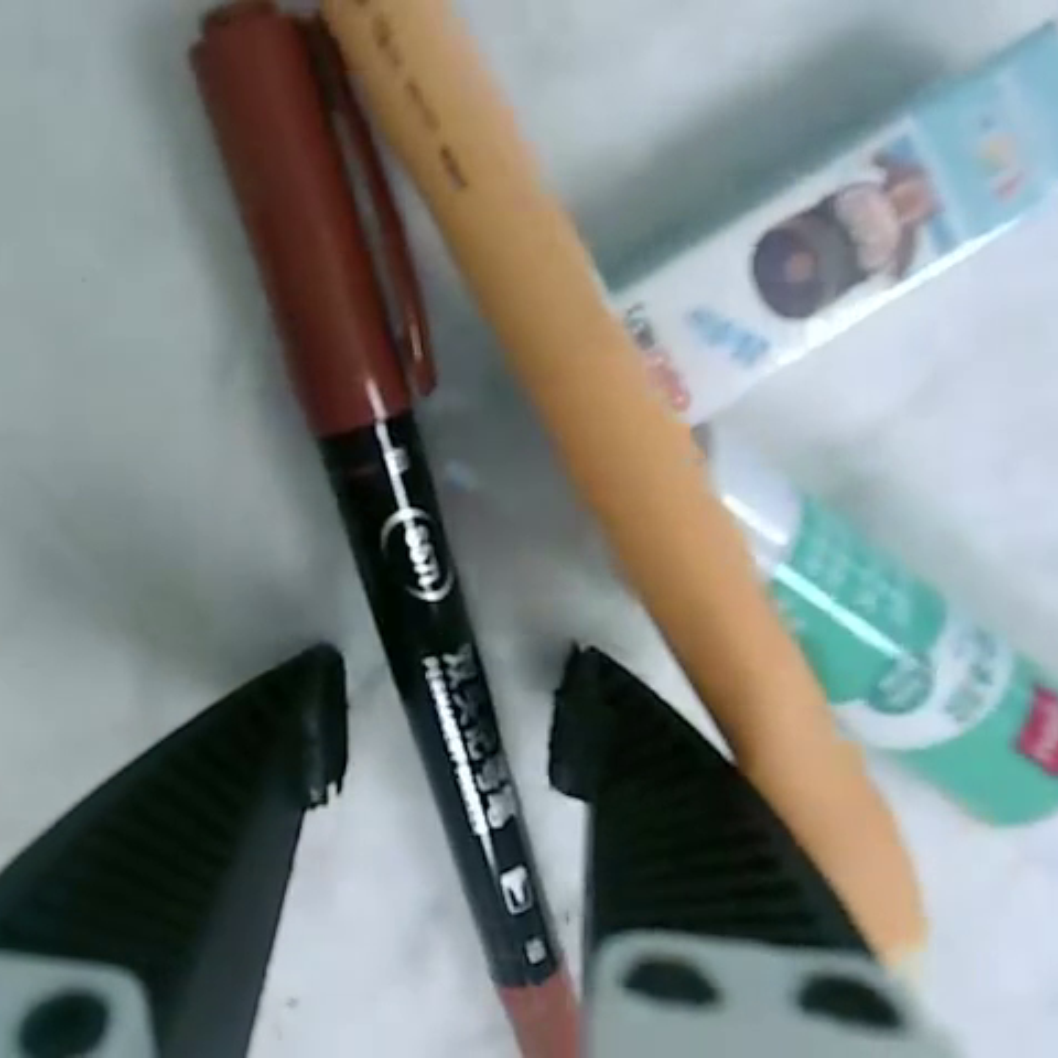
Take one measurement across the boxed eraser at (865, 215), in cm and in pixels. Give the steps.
True size ≈ 1.5 cm
Edges: (831, 160), (910, 287)
Size in pixels = sqrt((910 - 831)^2 + (287 - 160)^2) = 150 px
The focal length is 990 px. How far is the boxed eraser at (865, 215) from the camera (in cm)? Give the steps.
Distance from the camera = focal length * true size / size in pixels = 990 * 1.5 / 150 = 9.9 cm
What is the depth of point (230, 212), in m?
0.118
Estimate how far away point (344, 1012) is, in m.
0.151
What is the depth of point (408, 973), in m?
0.150
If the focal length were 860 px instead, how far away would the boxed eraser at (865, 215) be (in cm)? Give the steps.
Distance from the camera = focal length * true size / size in pixels = 860 * 1.5 / 150 = 8.6 cm
